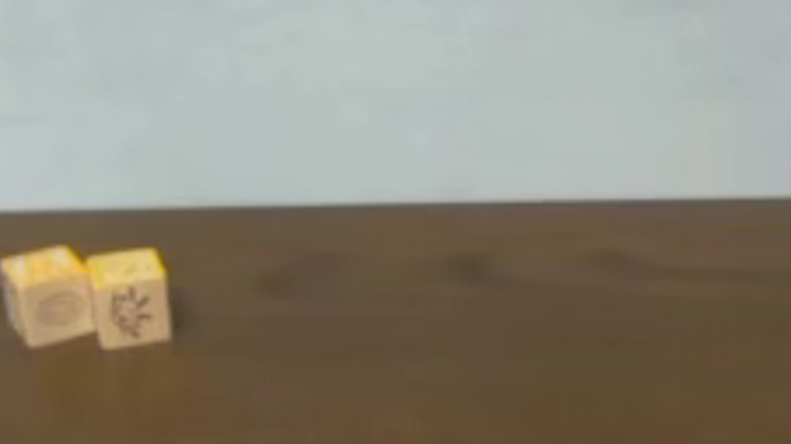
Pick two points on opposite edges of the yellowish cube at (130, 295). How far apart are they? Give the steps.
Physical span ≈ 3.8 cm
Edges: (125, 254), (137, 344)
Span in pixels = sqrt((137 - 125)^2 + (344 - 254)^2) = 91 px
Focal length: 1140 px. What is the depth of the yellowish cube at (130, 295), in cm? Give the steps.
Depth = focal length * physical span / span in pixels = 1140 * 3.8 / 91 = 47.6 cm
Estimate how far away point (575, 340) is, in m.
0.486
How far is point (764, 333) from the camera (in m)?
0.492
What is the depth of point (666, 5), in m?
0.562
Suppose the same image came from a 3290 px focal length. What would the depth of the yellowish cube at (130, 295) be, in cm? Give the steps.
Depth = focal length * physical span / span in pixels = 3290 * 3.8 / 91 = 137.4 cm
